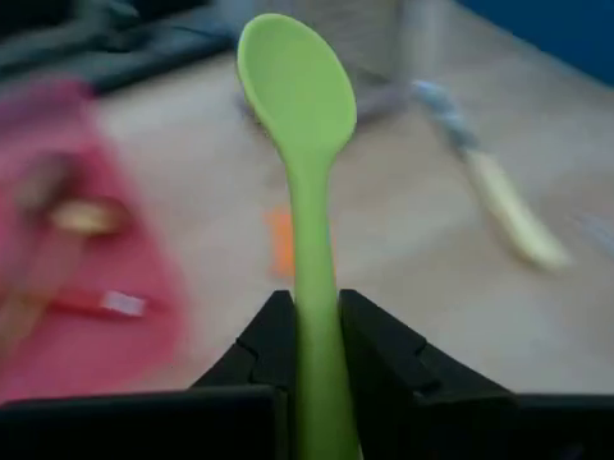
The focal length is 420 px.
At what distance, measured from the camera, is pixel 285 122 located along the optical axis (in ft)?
0.445

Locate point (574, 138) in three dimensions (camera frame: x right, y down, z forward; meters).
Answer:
(0.220, -0.075, 0.354)

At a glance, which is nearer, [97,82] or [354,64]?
[354,64]

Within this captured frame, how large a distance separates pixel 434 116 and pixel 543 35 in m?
0.159

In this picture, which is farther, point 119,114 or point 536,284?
point 119,114

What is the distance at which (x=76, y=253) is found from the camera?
32.0 centimetres

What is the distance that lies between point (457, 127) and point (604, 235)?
5.56 inches

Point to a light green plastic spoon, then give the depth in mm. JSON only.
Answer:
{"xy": [299, 115], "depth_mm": 140}

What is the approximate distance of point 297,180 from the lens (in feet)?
0.413

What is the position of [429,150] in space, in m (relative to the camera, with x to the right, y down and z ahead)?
(0.103, -0.068, 0.359)

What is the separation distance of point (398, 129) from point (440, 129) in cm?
3.6

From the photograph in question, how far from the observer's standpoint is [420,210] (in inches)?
12.72

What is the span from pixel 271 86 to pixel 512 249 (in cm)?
22.8

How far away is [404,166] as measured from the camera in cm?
35.0

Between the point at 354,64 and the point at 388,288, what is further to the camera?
the point at 354,64

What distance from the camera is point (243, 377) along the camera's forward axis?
0.062 m

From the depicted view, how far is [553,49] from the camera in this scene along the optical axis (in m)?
0.424

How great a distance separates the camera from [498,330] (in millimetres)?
264
